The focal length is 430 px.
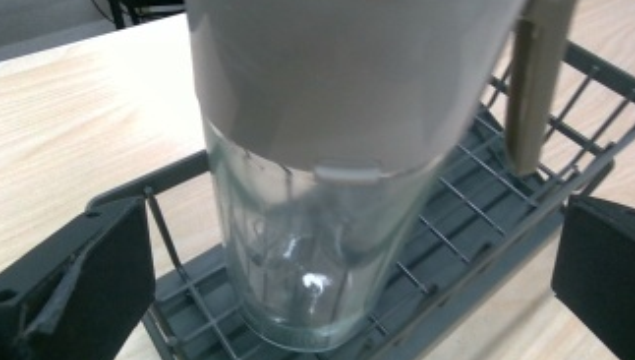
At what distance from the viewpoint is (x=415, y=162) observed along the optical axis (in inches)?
3.11

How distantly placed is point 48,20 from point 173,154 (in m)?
1.454

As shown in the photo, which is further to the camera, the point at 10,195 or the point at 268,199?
the point at 10,195

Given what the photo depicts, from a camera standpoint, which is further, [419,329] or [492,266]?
[492,266]

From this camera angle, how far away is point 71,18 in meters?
1.402

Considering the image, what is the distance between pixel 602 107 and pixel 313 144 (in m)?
0.372

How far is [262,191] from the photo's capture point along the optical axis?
8.8cm

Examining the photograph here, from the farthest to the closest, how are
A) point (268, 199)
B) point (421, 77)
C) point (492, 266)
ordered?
1. point (492, 266)
2. point (268, 199)
3. point (421, 77)

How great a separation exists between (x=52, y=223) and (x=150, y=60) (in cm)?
16.2

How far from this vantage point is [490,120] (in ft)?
0.885

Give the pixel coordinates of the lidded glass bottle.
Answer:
(325, 144)

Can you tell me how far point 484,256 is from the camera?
5.51 inches

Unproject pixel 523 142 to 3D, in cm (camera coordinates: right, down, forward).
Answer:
(5.2, -0.9, 10.7)

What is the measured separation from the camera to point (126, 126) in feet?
0.969

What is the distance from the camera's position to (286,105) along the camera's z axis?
68 millimetres

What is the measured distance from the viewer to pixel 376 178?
7.9 cm

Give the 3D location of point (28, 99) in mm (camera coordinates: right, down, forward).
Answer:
(-211, -59, 305)

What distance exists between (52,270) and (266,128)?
0.040 metres
